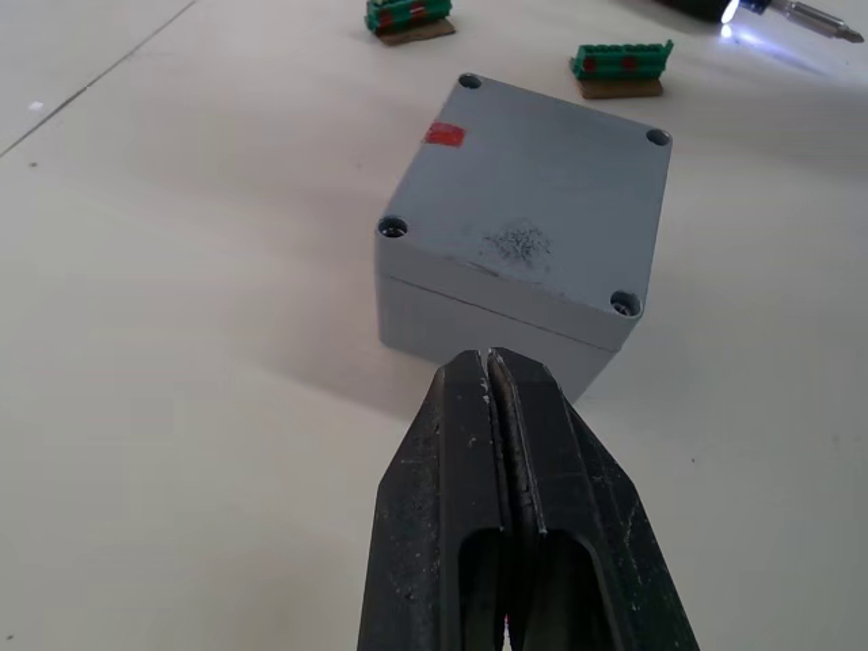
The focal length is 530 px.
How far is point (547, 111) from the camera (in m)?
0.167
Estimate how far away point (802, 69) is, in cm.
28.8
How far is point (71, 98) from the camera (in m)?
0.233
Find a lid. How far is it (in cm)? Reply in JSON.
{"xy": [544, 204], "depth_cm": 14.5}
